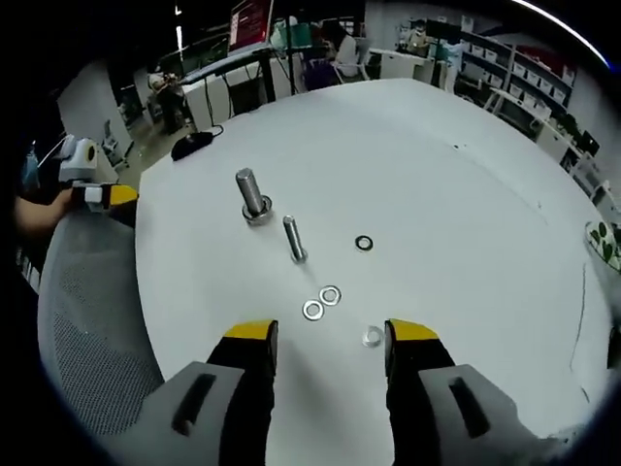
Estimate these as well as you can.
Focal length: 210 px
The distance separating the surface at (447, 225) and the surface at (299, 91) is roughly 2.32 m.
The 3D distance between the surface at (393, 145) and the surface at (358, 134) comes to 0.07 m.
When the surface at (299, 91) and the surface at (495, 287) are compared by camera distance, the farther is the surface at (299, 91).
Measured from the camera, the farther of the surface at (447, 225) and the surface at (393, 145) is the surface at (393, 145).
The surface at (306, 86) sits 1.90 m from the camera.
